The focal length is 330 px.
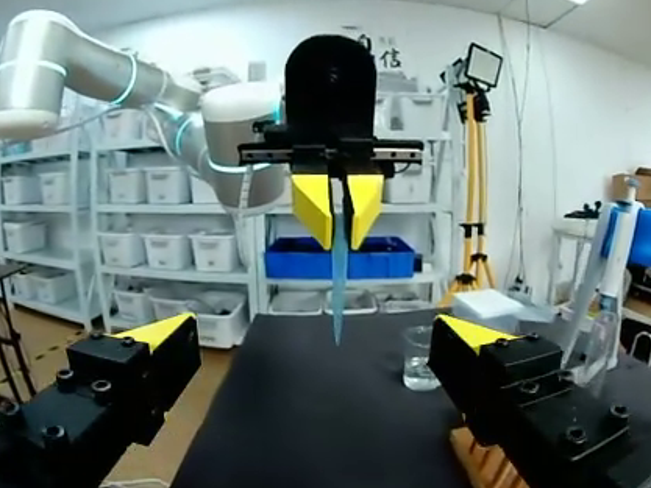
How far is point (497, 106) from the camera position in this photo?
7.388 feet

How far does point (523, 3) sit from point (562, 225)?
188.6 cm

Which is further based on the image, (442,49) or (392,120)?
(442,49)

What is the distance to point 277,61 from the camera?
2209mm

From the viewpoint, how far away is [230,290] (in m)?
2.20

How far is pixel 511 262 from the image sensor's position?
2438 mm

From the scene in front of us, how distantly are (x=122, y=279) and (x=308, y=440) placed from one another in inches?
98.75

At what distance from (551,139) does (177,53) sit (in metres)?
3.33

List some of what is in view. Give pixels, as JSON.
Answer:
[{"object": "slim bluish test tube", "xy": [339, 284]}]

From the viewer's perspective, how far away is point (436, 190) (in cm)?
218.3

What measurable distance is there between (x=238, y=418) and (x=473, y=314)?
444 mm

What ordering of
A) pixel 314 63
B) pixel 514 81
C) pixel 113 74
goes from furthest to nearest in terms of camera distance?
pixel 514 81, pixel 113 74, pixel 314 63

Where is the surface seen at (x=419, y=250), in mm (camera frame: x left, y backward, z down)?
(-701, -2410, 56)

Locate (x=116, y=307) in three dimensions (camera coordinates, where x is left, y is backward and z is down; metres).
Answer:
(1.581, -2.125, 0.537)

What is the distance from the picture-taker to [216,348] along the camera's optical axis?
2008 mm

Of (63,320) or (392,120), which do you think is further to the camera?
(63,320)

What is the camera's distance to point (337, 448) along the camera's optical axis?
0.33m

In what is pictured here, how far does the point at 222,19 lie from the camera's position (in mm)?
2151
